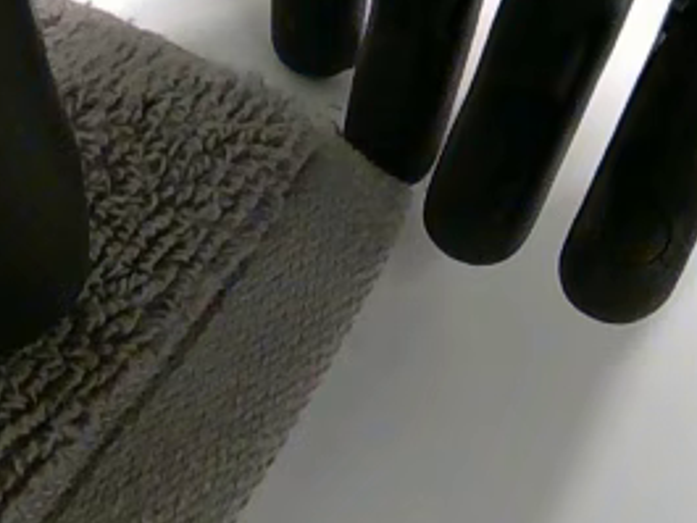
What's the distance from my viewpoint to pixel (448, 1)? -> Approximately 145 mm.
Tell me which of pixel (309, 229) and pixel (122, 345) sits nearer to the lens. -> Pretty sure it's pixel (122, 345).
Compare pixel (469, 272) with pixel (290, 285): which one is closer to the camera? -> Should be pixel (290, 285).
How far away from the viewer does pixel (290, 43) sit? -> Estimated at 168 mm.
